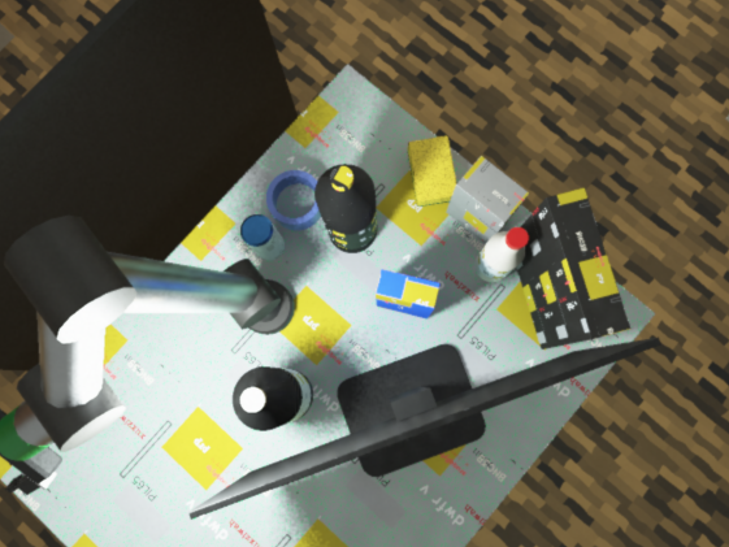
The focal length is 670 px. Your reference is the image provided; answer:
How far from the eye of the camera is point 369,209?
95.9cm

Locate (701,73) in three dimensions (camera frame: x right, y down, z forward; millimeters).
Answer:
(1033, -614, 2052)

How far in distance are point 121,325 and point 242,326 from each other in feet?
1.102

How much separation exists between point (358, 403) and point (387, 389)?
0.056 m

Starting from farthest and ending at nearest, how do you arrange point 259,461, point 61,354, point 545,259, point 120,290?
1. point 259,461
2. point 545,259
3. point 61,354
4. point 120,290

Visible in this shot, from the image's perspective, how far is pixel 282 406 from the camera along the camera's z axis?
2.940 ft

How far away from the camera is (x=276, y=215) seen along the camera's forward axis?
115.3cm

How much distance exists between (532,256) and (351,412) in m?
0.395

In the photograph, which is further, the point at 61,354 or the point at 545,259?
the point at 545,259

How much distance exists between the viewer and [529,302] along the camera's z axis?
1.145 m

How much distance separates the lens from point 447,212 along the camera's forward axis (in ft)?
3.893

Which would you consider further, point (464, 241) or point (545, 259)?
point (464, 241)

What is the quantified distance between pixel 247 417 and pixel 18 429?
0.938ft

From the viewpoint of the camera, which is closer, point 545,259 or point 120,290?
point 120,290

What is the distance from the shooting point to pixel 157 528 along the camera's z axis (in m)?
1.123

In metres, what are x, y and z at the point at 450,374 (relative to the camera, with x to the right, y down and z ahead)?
(0.146, 0.172, 1.138)

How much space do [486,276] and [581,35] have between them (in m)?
1.296

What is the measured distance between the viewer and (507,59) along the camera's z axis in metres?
2.078

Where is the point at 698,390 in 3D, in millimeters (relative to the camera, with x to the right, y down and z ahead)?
(946, 331, 1902)

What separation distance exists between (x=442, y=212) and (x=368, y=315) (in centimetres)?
22.6

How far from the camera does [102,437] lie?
115.0cm

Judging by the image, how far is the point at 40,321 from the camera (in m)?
0.562

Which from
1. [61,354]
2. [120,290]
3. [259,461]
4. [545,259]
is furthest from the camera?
[259,461]
